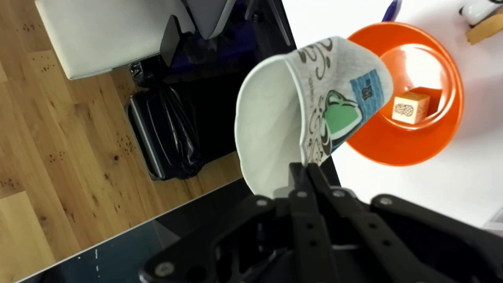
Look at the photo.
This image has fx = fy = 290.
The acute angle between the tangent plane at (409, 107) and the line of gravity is 86 deg.
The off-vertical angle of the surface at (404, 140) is 25 deg.
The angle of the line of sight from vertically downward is 60 deg.
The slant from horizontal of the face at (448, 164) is 0 deg.
